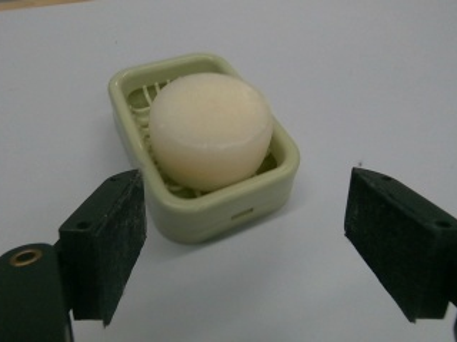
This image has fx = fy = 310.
Let me know whether the cream-white round soap ball exceeds 8.4 centimetres in width. Answer: no
The cream-white round soap ball — depth? Roughly is fine. Don't use digits. Answer: sixteen centimetres
Estimate the distance between the camera and the pale green soap dish. Roughly is fine. Don't use digits. Answer: fifteen centimetres
